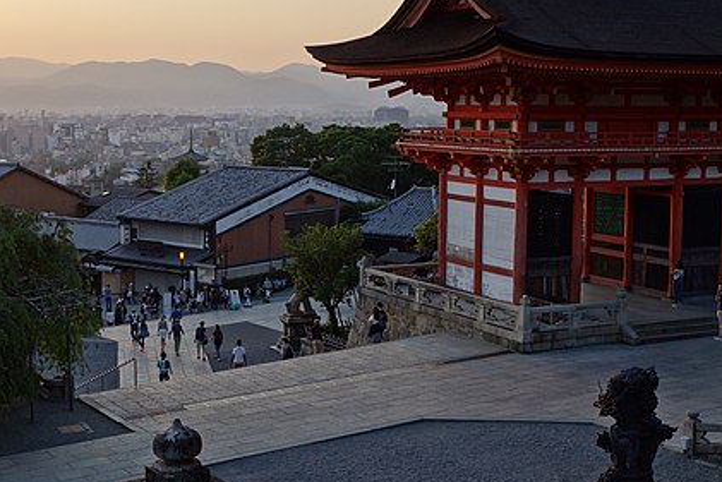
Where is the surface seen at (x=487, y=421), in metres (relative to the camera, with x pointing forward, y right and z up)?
(17.21, 2.15, -3.08)

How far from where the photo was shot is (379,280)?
27041 mm

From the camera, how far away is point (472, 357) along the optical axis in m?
21.6

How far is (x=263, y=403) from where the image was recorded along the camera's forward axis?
18082mm

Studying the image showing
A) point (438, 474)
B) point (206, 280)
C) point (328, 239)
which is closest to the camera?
point (438, 474)

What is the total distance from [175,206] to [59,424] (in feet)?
104

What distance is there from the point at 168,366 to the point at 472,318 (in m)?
8.47

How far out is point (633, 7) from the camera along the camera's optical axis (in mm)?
25355

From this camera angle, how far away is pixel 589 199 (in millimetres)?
28229

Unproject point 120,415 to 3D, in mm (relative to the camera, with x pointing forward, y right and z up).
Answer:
(17219, -4279, -3112)

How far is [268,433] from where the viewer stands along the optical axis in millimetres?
16373

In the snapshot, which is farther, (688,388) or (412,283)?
(412,283)

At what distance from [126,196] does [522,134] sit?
4923 centimetres

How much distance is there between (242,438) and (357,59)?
41.3 ft

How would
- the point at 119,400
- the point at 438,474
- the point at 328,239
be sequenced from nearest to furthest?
1. the point at 438,474
2. the point at 119,400
3. the point at 328,239

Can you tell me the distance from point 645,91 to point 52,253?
50.4 feet

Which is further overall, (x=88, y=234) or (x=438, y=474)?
(x=88, y=234)

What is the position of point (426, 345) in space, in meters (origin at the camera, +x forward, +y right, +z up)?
(22.79, 1.47, -2.39)

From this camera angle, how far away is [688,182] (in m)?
25.7

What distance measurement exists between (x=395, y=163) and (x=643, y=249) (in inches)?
1414

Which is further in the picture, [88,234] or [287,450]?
[88,234]

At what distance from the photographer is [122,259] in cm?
4700

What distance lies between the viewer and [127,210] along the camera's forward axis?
52.1 meters
